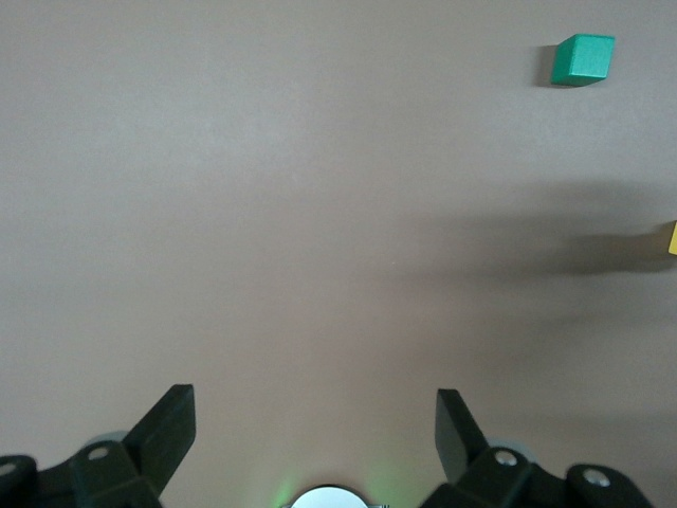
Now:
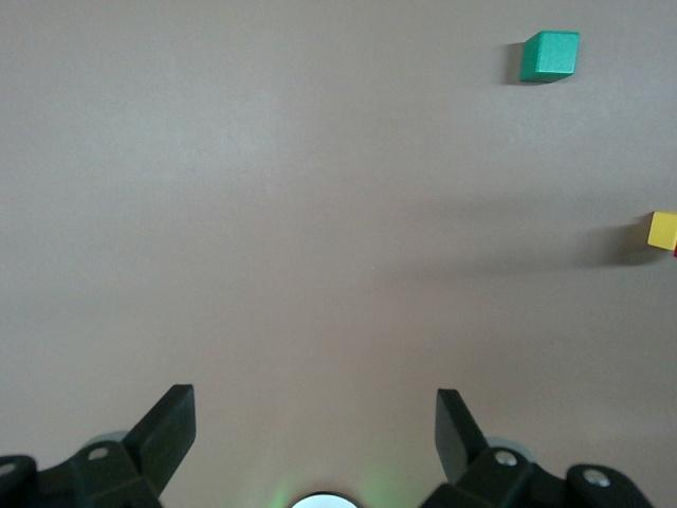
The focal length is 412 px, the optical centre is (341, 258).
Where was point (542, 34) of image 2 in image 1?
[577, 37]
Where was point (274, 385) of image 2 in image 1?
[287, 375]
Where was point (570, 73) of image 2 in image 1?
[603, 77]
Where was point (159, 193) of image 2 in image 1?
[184, 177]
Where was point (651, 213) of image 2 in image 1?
[672, 222]
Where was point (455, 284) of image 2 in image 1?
[473, 283]
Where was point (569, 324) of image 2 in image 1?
[584, 328]
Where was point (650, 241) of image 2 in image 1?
[670, 250]
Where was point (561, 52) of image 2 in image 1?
[595, 56]
